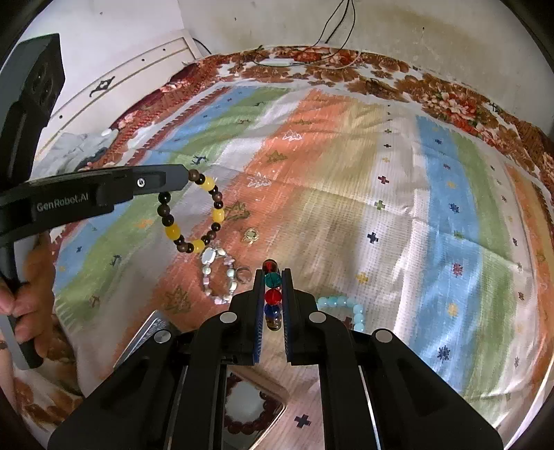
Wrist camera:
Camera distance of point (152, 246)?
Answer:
28 centimeters
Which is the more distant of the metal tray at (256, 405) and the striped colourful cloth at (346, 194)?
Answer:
The striped colourful cloth
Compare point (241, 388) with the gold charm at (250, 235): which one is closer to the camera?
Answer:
Point (241, 388)
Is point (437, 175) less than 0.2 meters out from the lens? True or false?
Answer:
False
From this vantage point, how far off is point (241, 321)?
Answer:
8 centimeters
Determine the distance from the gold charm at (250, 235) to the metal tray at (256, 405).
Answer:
21 centimeters
